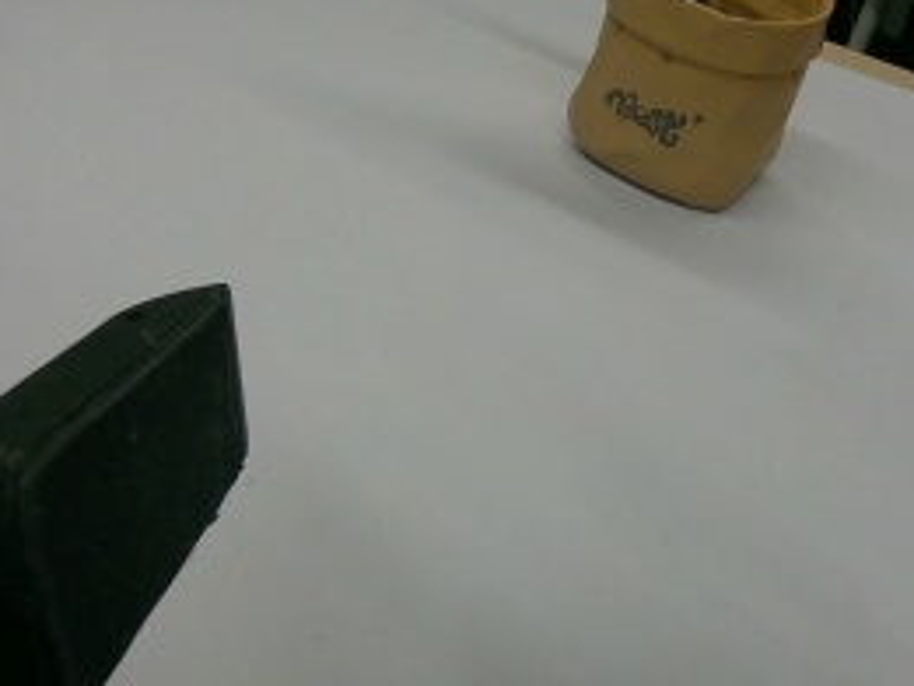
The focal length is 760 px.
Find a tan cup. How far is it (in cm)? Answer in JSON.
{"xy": [684, 96], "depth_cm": 26.4}
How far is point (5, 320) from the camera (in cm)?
20.8
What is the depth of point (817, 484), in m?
0.202
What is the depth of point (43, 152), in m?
0.268
